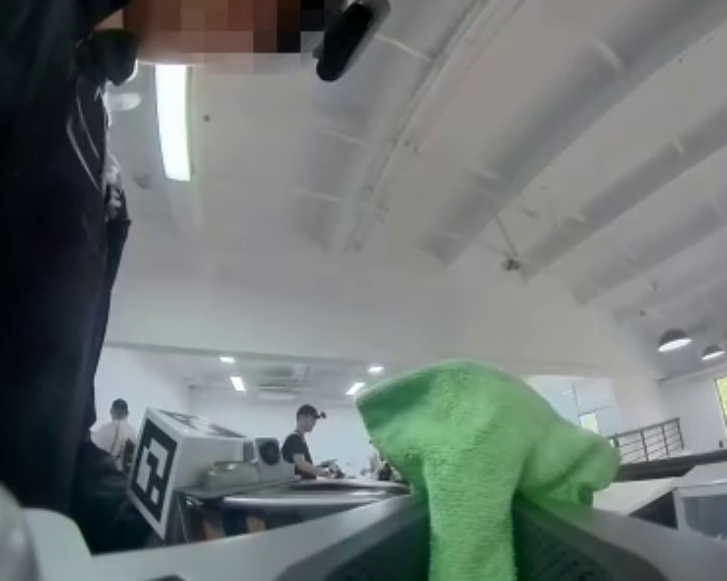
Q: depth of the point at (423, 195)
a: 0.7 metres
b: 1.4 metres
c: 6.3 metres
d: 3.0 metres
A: d
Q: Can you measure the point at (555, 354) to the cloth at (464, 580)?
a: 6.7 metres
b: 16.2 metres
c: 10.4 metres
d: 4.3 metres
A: d
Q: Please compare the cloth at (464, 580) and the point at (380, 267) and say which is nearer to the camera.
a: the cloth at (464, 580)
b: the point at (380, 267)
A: a
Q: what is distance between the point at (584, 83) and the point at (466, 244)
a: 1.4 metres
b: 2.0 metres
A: b
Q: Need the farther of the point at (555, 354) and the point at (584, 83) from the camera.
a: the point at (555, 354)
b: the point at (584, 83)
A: a
